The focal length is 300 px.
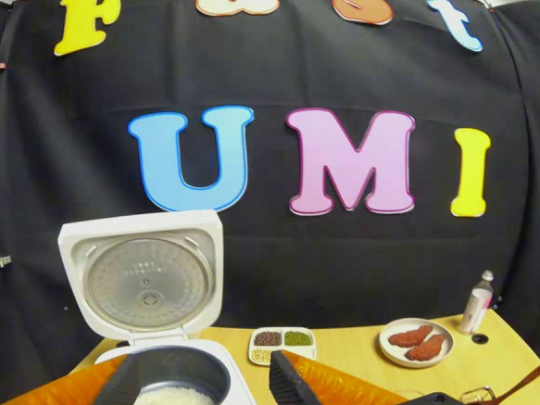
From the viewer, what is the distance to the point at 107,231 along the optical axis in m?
0.350

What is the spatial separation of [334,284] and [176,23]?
0.938 m

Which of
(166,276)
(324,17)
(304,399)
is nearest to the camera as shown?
(304,399)

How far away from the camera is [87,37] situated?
0.650 metres

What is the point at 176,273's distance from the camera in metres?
0.428

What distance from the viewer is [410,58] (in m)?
0.675

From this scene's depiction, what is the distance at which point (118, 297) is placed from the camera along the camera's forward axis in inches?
15.78

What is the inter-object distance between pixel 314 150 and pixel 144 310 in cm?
57.2

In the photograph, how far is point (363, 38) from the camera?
67.5 cm

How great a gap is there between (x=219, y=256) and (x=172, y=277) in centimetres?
8.5

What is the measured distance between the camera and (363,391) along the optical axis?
0.094 m

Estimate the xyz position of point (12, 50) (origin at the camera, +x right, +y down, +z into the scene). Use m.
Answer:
(-0.797, -0.628, 0.580)

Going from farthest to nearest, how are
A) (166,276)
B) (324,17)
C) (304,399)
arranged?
(324,17), (166,276), (304,399)

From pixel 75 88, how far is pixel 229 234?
0.670 metres

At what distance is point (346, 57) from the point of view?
692mm

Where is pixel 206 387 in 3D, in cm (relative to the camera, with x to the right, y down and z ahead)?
(-8.9, 36.2, 41.0)

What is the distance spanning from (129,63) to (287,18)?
18.43 inches

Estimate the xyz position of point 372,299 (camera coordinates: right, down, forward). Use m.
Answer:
(0.319, 0.311, 0.801)

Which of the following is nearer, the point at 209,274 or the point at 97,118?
the point at 209,274

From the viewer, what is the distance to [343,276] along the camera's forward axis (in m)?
0.789

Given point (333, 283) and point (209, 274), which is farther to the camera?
point (333, 283)

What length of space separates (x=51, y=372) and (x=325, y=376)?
1105 millimetres

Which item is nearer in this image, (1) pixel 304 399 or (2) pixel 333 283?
(1) pixel 304 399
